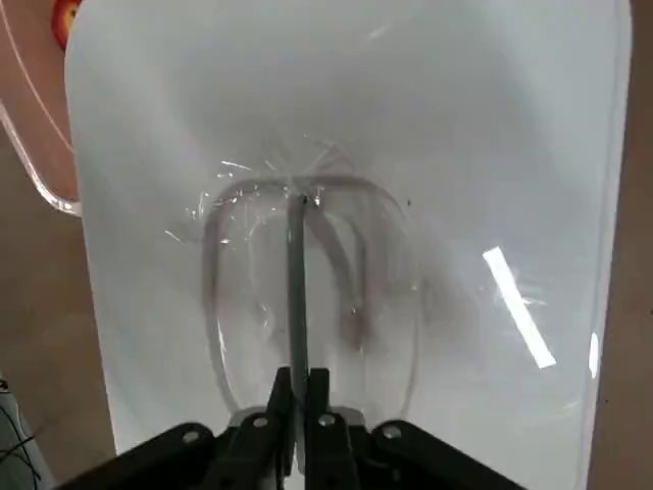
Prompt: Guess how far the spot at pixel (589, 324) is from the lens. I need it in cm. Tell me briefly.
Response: Estimated at 17 centimetres.

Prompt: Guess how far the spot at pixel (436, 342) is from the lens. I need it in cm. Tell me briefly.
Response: Estimated at 17 centimetres.

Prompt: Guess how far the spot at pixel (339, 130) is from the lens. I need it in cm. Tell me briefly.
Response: Estimated at 16 centimetres.

